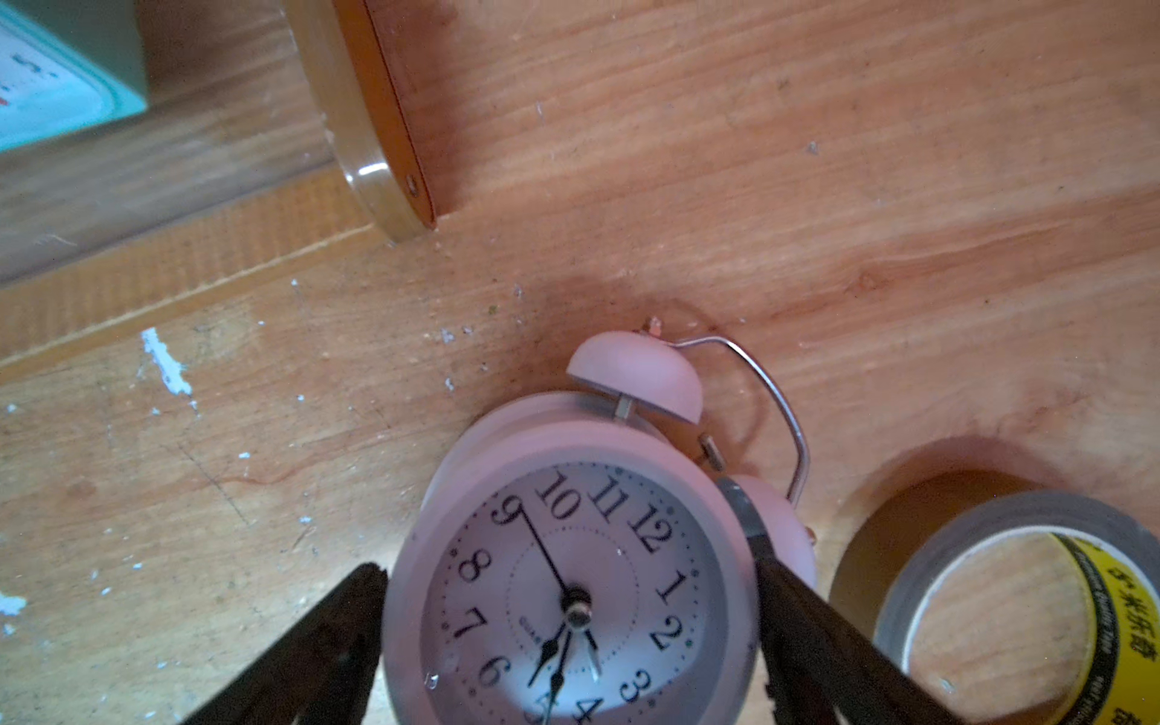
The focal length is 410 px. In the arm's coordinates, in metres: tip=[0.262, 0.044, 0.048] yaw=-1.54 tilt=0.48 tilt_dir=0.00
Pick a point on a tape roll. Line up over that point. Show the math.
Tape roll: pixel (979, 521)
Going straight down, the gripper lands at: (570, 585)
Gap right in the picture ≈ 0.119 m
Gap up in the picture ≈ 0.007 m
Picture right, in the arm's axes = (cos(yaw), sin(yaw)) = (cos(-1.54), sin(-1.54)) = (0.031, -1.000)
Picture up, in the arm's axes = (-sin(yaw), cos(yaw)) = (1.000, 0.031)
Move = gap right · picture right + gap up · picture up = 0.119 · (0.031, -1.000) + 0.007 · (1.000, 0.031) = (0.011, -0.119) m
Target = tip + move = (0.262, 0.044) + (0.011, -0.119) = (0.273, -0.075) m
Length of the move = √(0.011² + (-0.119)²) = 0.120 m
Lined up before moving (within 0.02 m)? 0.120 ≥ 0.02, so no
